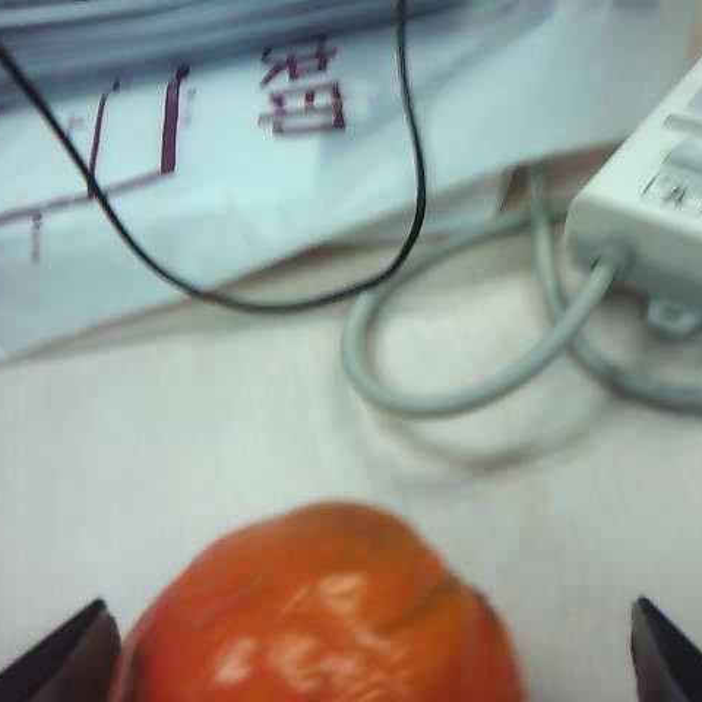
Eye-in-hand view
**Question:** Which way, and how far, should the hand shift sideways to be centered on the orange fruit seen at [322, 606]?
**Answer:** left 0.4cm

